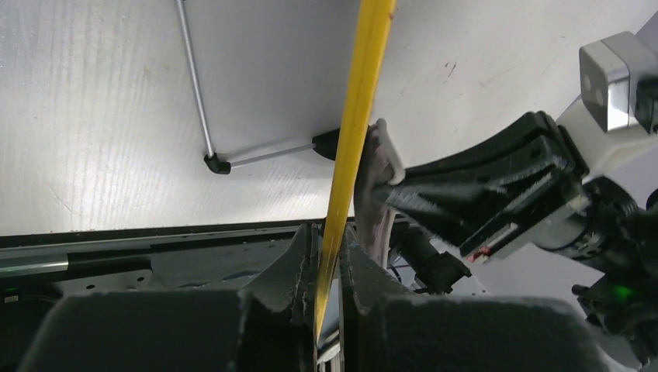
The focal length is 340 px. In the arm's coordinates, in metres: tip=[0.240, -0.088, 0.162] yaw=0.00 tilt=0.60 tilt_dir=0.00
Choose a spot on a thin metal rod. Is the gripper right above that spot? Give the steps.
Thin metal rod: at (188, 53)
Where the gripper would land: (213, 80)
Error right in the image ≈ -0.010 m
Error up in the image ≈ 0.022 m
Image right, in the arm's axes = (cos(yaw), sin(yaw)) = (cos(0.00), sin(0.00)) = (1.000, 0.000)
Image up, in the arm's axes = (-sin(yaw), cos(yaw)) = (0.000, 1.000)
Move = error right · image right + error up · image up = -0.010 · (1.000, 0.000) + 0.022 · (0.000, 1.000) = (-0.010, 0.022) m
Target = tip + move = (0.240, -0.088) + (-0.010, 0.022) = (0.230, -0.066) m
Distance to move = √((-0.010)² + 0.022²) = 0.024 m
Lined up (within 0.02 m)? 0.024 ≥ 0.02, so no
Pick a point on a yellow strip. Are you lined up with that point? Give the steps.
Yellow strip: at (371, 26)
Where the gripper would land: (213, 80)
Error right in the image ≈ 0.002 m
Error up in the image ≈ 0.095 m
Image right, in the arm's axes = (cos(yaw), sin(yaw)) = (cos(0.00), sin(0.00)) = (1.000, 0.000)
Image up, in the arm's axes = (-sin(yaw), cos(yaw)) = (0.000, 1.000)
Move = error right · image right + error up · image up = 0.002 · (1.000, 0.000) + 0.095 · (0.000, 1.000) = (0.002, 0.095) m
Target = tip + move = (0.240, -0.088) + (0.002, 0.095) = (0.242, 0.007) m
Distance to move = √(0.002² + 0.095²) = 0.095 m
Lined up (within 0.02 m)? 0.095 ≥ 0.02, so no
